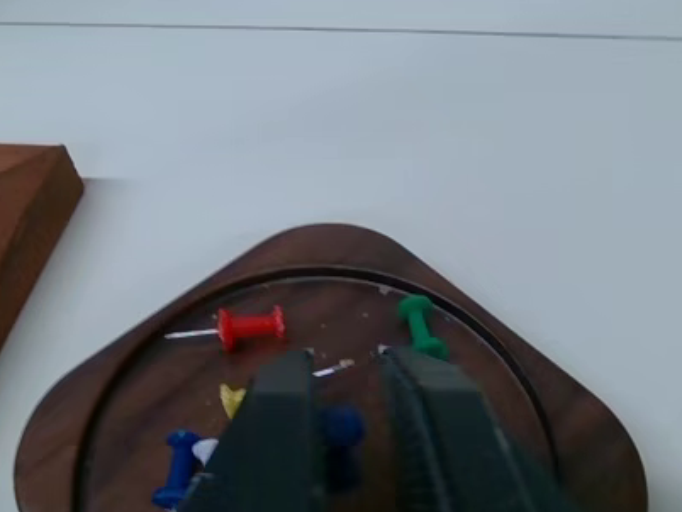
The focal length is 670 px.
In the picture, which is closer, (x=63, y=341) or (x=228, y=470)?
(x=228, y=470)

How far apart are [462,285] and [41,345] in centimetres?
9.6

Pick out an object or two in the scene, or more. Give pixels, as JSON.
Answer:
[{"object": "tray", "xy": [557, 461]}]

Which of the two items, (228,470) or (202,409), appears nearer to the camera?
(228,470)

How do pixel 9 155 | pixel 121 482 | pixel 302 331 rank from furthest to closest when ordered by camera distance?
pixel 9 155 → pixel 302 331 → pixel 121 482

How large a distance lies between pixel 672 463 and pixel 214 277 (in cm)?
9.6

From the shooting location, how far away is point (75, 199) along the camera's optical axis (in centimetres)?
17.2

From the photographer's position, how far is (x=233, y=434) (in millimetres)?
71

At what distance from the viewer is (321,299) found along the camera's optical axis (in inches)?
5.55

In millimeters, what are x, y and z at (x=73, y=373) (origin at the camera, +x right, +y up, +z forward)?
(-52, -23, 125)

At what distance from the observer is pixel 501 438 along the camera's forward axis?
0.235 ft

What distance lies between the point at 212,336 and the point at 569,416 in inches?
2.73

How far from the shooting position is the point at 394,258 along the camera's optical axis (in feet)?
0.480

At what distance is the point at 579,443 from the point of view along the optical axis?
11.9 cm

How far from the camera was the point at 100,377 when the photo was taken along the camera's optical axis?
0.409 ft

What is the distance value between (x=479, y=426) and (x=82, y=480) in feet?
0.249

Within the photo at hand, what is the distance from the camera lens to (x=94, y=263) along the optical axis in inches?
6.27

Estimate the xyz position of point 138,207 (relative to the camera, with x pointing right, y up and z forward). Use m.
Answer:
(-0.053, 0.013, 0.171)
